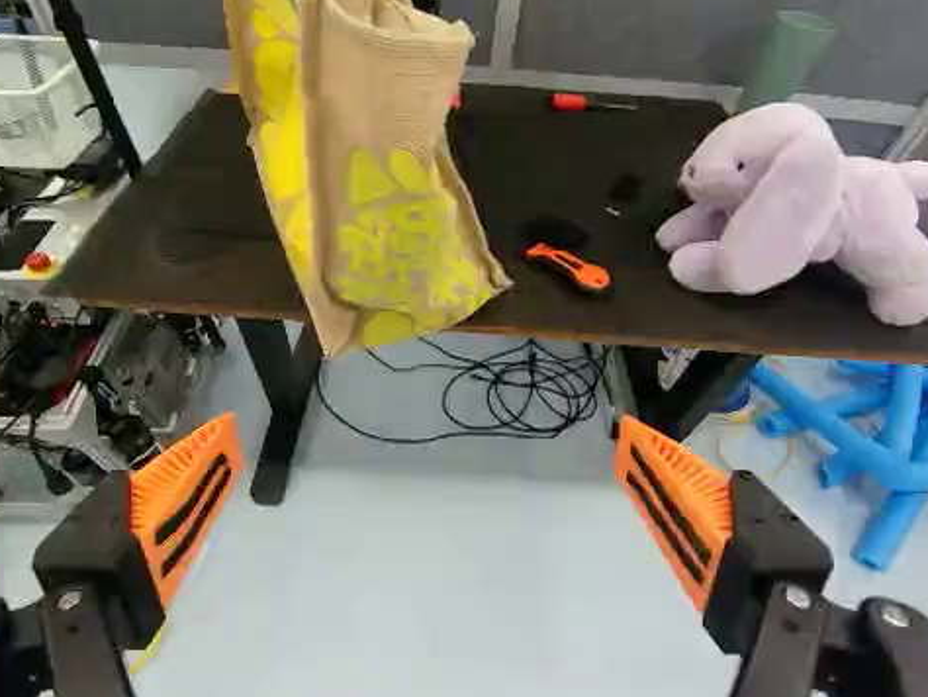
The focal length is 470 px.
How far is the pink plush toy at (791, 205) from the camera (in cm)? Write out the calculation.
True size ≈ 24.0 cm
Edge pixels: (681, 186), (918, 227)
Apparent size = √((918 - 681)² + (227 - 186)²) = 241 px
Depth = focal length · true size / apparent size = 470 · 24.0 / 241 = 46.8 cm
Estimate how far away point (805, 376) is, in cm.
121.8
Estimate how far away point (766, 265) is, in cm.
47.2
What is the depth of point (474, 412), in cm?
114.3
